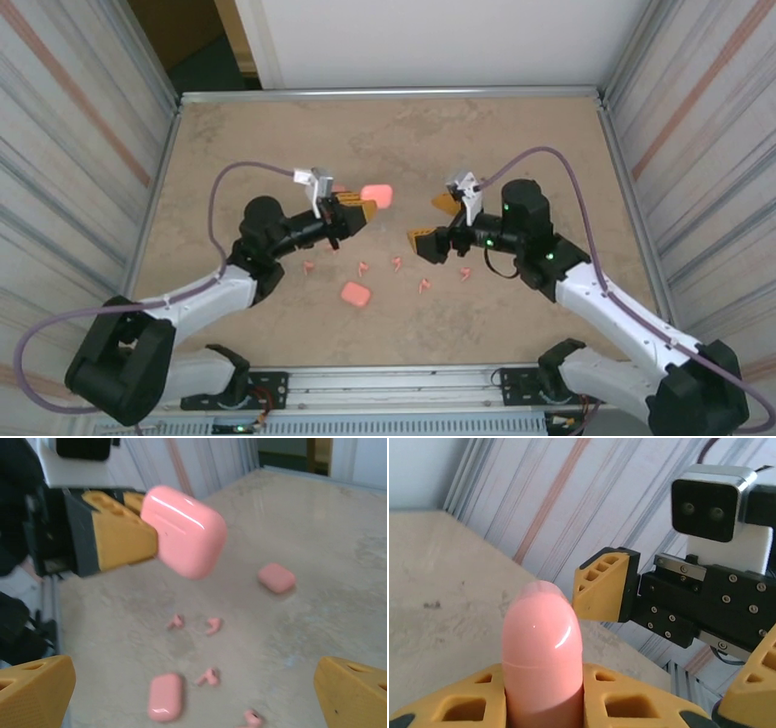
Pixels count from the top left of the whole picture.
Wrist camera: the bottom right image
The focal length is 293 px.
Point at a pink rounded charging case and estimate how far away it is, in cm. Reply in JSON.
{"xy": [541, 656], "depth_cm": 6.6}
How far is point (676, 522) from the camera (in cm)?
19.8
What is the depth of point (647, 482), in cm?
66.6
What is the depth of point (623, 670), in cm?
57.8
